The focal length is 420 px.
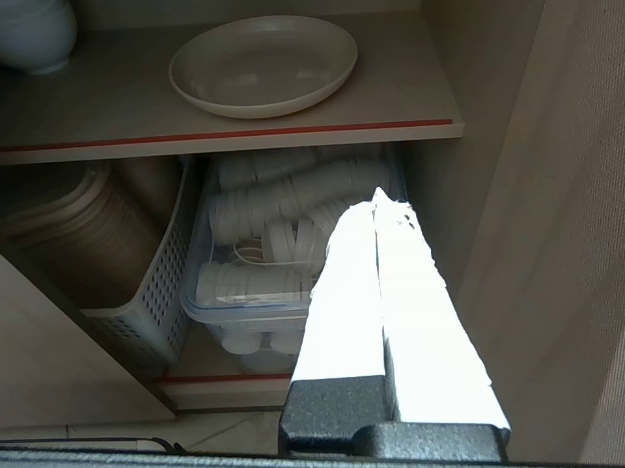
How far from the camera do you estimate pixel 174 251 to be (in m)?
0.66

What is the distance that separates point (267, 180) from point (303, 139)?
10.66 inches

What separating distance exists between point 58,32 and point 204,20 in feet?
0.57

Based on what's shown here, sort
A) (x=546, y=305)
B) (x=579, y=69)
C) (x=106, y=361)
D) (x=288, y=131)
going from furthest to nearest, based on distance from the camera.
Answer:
(x=106, y=361) → (x=288, y=131) → (x=546, y=305) → (x=579, y=69)

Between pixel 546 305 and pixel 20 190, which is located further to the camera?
pixel 20 190

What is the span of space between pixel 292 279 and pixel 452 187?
9.17 inches

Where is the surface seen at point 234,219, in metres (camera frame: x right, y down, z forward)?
(-0.115, -0.022, 0.637)

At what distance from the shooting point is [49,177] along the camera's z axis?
0.52 meters

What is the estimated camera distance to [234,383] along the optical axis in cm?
64.7

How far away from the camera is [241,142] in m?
0.41

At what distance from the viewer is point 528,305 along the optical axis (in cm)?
27.8

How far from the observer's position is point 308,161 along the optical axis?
0.69 meters

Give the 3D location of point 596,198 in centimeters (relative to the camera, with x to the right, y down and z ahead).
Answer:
(13.8, -1.7, 19.5)

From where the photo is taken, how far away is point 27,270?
0.39 m

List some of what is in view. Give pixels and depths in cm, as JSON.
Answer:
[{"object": "dish", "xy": [263, 64], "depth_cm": 49.7}, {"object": "pale bowls", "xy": [12, 32], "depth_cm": 45.8}]

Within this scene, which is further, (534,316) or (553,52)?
(534,316)

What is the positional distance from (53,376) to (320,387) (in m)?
0.58

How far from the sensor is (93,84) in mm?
492
